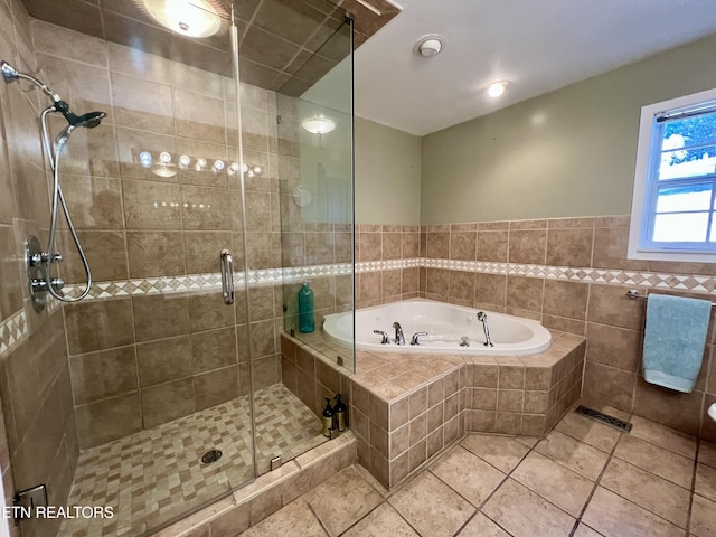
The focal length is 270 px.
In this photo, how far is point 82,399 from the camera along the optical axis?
4.93 feet

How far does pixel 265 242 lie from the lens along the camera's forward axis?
6.78 feet

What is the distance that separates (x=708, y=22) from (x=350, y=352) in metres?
2.56

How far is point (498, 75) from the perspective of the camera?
6.04 ft

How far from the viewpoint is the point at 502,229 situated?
236 cm

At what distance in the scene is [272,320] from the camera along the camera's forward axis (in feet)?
7.06

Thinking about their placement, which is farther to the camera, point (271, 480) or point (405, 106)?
point (405, 106)

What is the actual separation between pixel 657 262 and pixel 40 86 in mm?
3387

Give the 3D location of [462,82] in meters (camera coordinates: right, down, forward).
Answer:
(0.75, -1.34, 1.93)

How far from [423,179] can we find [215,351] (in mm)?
2566

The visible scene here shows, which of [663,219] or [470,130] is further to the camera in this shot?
[470,130]

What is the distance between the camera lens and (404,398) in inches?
52.3

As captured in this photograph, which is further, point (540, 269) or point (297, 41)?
point (540, 269)

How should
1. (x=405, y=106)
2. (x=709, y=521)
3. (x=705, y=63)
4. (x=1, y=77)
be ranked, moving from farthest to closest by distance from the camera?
(x=405, y=106)
(x=705, y=63)
(x=709, y=521)
(x=1, y=77)

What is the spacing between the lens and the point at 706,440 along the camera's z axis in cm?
159

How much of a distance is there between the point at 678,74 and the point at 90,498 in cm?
379

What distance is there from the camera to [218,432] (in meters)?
1.68

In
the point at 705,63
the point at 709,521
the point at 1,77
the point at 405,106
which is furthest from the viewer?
the point at 405,106

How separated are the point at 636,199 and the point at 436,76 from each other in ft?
5.05

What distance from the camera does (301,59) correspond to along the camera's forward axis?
173 cm

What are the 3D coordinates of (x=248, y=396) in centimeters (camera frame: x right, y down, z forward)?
(-77, 90, 189)

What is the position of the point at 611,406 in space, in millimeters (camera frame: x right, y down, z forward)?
(1811, 987, 1911)

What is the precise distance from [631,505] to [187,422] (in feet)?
8.00
